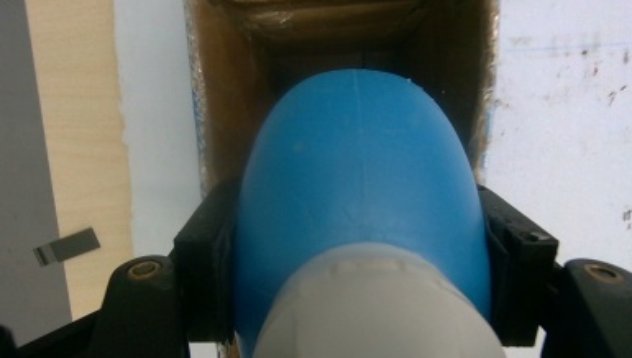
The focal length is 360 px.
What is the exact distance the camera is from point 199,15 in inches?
4.93

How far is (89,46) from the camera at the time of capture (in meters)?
0.299

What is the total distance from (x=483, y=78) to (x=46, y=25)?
0.353 metres

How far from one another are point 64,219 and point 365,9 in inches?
12.80

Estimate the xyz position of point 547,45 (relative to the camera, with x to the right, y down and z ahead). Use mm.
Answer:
(179, -104, 276)

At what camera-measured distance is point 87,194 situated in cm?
32.1

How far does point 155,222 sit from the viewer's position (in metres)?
0.311

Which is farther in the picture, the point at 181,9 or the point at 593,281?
the point at 181,9

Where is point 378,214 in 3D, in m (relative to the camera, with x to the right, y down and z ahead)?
(0.013, 0.007, 0.072)

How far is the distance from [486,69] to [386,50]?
155mm

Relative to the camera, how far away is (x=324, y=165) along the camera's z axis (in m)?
0.078

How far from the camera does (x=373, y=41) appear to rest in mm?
236

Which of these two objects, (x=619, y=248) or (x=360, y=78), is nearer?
(x=360, y=78)

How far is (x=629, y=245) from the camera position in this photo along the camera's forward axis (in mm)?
298

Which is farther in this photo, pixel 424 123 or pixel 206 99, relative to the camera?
pixel 206 99

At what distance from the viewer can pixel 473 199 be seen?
3.32 inches

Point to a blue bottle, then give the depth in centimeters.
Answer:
(360,184), 7.5 centimeters

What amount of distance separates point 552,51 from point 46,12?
416 millimetres
